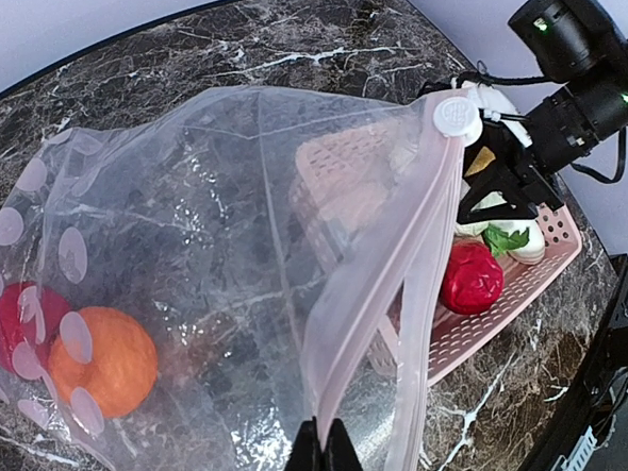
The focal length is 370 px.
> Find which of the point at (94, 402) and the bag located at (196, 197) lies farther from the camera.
the bag located at (196, 197)
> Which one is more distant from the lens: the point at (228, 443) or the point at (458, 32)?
the point at (458, 32)
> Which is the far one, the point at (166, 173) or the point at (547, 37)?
the point at (166, 173)
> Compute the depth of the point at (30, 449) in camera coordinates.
20.7 centimeters
